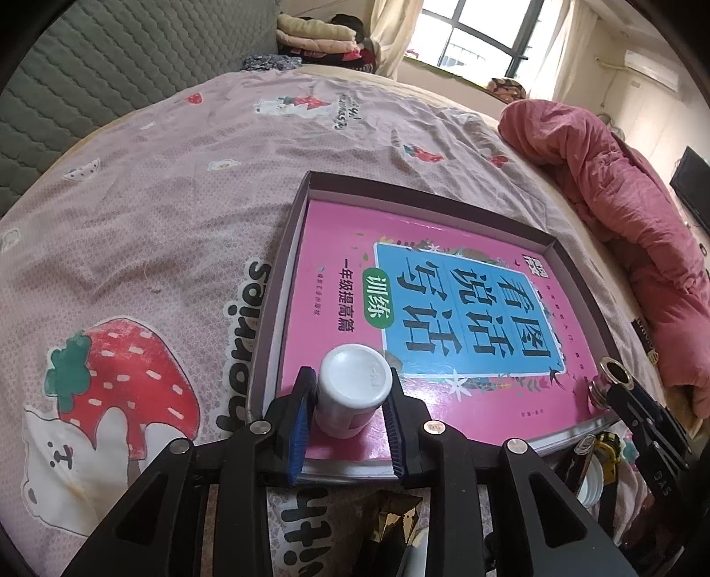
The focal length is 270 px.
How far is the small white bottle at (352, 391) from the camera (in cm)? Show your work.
Actual size ≈ 2.4 cm
Opposite edges: (318, 387), (387, 396)
Apparent size = √((387 - 318)² + (396 - 387)²) = 70 px
Distance = focal length × actual size / apparent size = 270 × 2.4 / 70 = 9.3 cm
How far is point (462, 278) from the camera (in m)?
0.216
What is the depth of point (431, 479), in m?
0.063
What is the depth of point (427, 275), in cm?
20.8
